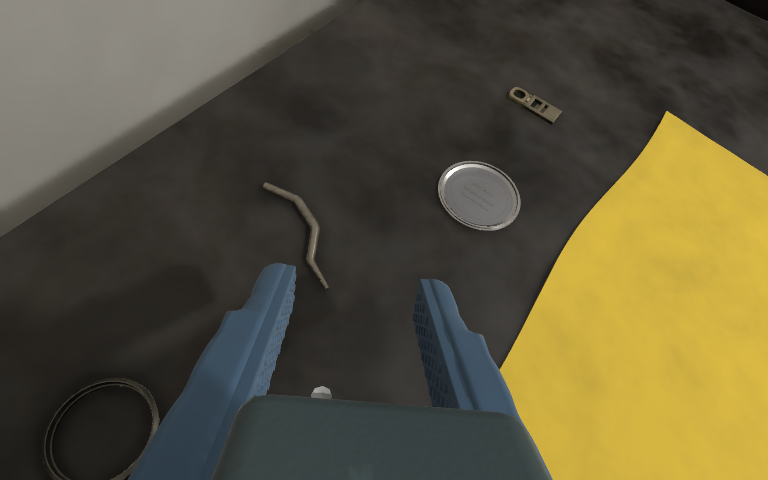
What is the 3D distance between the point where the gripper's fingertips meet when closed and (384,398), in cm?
5.7

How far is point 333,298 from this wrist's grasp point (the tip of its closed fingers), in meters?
0.05

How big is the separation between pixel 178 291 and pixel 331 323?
71 mm

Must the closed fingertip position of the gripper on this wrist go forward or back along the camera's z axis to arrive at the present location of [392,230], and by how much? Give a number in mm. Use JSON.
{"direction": "forward", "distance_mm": 70}

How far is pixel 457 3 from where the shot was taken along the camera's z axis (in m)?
0.35

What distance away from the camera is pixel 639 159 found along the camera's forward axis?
287 mm

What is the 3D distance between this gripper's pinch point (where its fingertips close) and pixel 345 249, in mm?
63

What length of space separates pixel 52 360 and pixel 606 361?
0.24 meters

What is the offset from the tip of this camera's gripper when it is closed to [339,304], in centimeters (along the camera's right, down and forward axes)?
(-1.1, 1.1, 4.5)

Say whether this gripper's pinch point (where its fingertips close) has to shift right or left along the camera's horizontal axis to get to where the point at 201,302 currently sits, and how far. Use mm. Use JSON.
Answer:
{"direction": "left", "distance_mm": 72}

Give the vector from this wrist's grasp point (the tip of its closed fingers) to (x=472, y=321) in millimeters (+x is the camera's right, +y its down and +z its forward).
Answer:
(53, 20, 50)

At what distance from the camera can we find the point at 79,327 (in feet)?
0.63

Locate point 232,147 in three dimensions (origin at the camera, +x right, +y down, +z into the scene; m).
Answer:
(-0.084, -0.051, 0.250)

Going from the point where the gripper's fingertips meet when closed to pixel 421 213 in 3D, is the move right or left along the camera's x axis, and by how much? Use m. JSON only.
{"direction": "right", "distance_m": 0.031}

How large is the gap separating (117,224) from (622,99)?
12.83 inches

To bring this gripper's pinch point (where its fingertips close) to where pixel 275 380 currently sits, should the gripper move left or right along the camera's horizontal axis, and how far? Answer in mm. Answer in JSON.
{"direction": "left", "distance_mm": 36}

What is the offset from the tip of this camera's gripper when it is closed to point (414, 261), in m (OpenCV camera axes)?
(0.026, -0.008, 0.062)

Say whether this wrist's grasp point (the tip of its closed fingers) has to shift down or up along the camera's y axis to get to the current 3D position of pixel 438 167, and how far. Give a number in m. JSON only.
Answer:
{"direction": "up", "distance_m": 0.062}

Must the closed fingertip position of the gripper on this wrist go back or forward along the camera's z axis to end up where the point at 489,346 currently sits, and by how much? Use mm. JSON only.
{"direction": "forward", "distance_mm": 45}

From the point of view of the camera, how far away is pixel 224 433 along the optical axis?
3.30 inches
